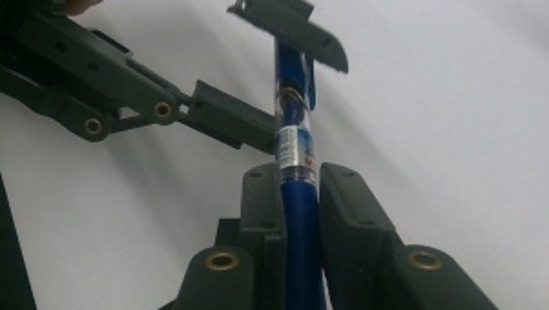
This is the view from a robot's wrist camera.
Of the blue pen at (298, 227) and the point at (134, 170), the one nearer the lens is the blue pen at (298, 227).
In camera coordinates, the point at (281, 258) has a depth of 6.9cm.
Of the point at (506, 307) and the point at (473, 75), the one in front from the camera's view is the point at (506, 307).
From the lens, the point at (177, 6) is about 24.1cm away.
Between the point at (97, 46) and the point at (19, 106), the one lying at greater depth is the point at (19, 106).
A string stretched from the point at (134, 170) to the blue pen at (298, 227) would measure 11.8cm.
